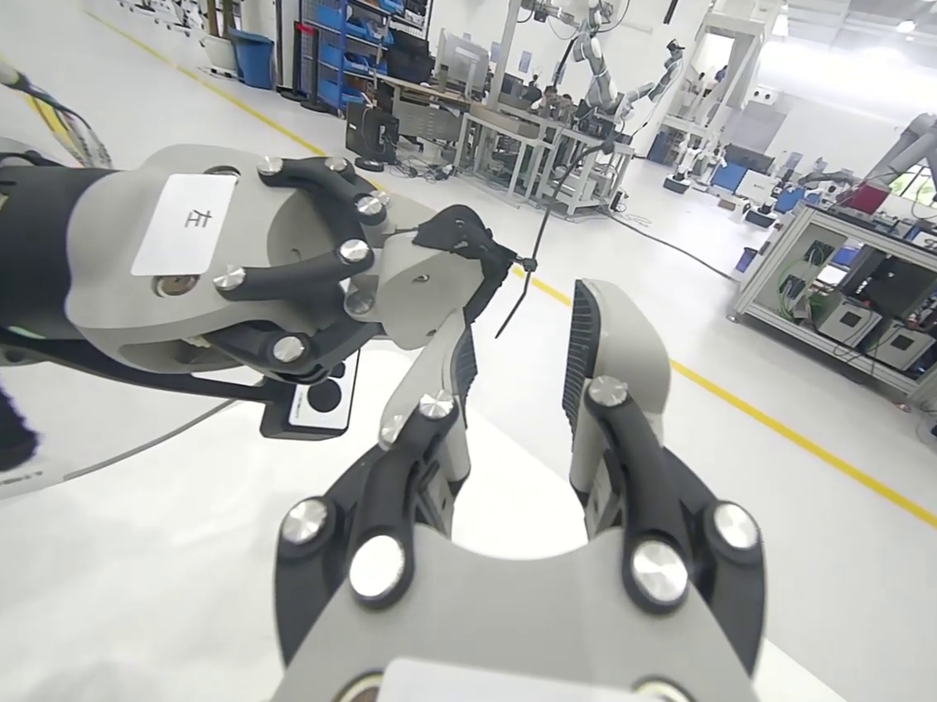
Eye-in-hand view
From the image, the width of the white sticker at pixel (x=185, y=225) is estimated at 0.8 inches.
